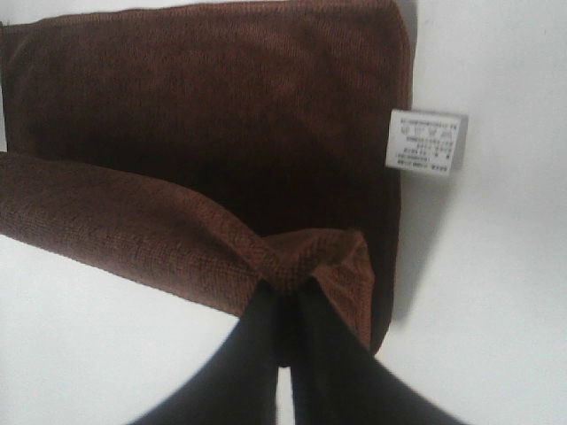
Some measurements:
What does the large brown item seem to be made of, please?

Soft fabric

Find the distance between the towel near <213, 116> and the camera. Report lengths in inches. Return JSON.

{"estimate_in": 9.9}

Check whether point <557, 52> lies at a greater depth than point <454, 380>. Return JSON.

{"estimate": false}

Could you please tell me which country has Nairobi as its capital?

Kenya

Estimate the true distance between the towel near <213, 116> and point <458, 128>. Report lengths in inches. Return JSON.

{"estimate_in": 5.1}

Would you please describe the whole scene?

A dark brown cloth, which looks like a towel, lies partly folded on a plain white surface. A white label with small print sticks out from its right edge. A dark, blurry gripper reaches in from the bottom and is over the folded part of the cloth.

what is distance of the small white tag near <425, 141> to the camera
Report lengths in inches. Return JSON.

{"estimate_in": 8.1}

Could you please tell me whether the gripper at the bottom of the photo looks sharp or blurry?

Blurry and out of focus

